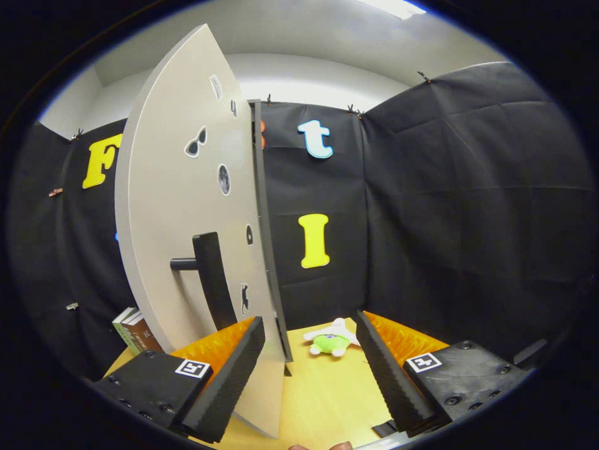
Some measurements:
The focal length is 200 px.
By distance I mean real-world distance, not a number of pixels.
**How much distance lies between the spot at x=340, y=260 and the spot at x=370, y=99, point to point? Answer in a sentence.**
Between the spot at x=340, y=260 and the spot at x=370, y=99, the distance is 1.307 meters.

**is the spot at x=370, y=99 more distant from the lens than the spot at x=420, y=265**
yes

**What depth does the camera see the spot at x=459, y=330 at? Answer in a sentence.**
The z-distance from the camera to the spot at x=459, y=330 is 0.553 meters.

